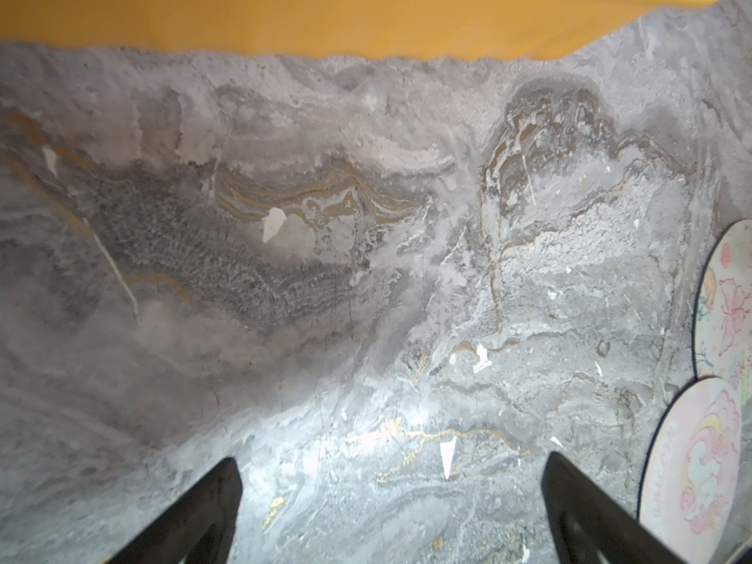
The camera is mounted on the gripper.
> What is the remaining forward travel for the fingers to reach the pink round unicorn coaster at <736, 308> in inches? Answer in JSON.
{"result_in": 7.3}
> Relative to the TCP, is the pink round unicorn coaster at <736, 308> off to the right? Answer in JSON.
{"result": true}
